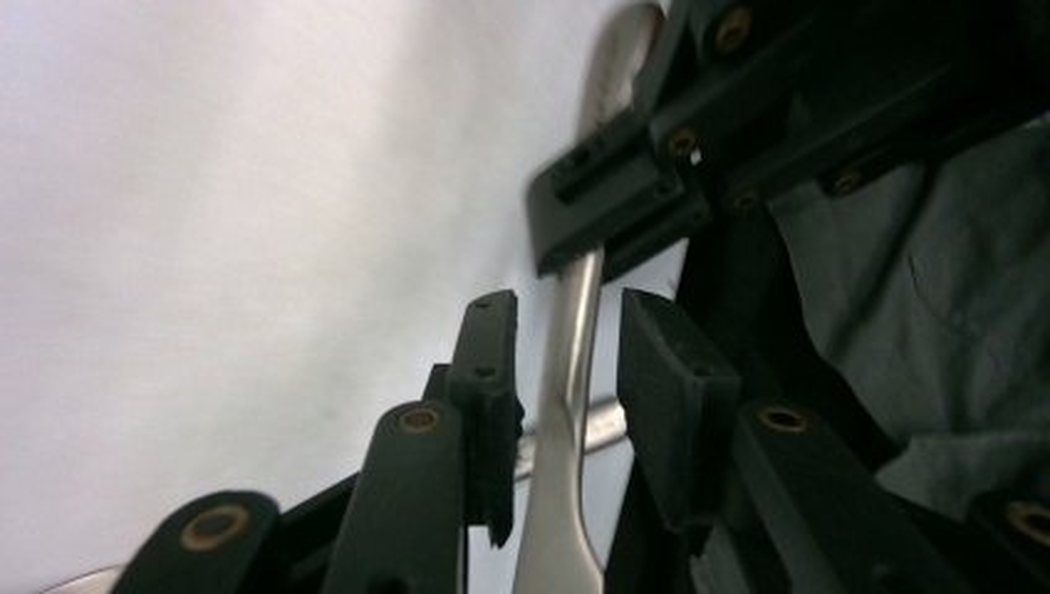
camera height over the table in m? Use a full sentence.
The lens's height over the table is 0.153 m.
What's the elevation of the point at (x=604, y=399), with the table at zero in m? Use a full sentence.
Relative to the table, the height of the point at (x=604, y=399) is 0.000 m.
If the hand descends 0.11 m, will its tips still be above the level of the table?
no
